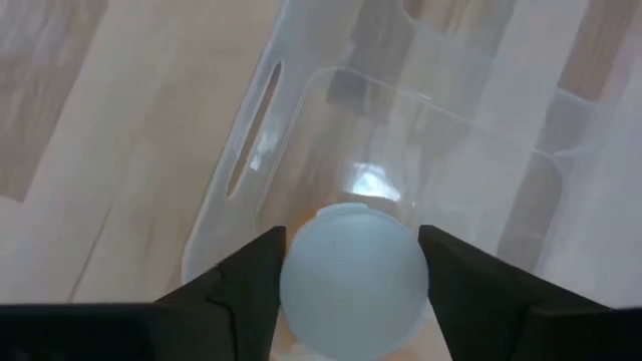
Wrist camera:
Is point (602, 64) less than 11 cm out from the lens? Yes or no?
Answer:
No
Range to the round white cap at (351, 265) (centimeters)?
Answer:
Depth: 9.3 cm.
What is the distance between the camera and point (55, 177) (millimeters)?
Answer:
Maybe 174 mm.
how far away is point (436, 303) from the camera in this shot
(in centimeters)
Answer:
Roughly 9.1 cm.
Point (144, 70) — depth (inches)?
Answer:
Somewhere near 7.0 in.
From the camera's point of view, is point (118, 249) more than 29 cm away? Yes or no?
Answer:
No
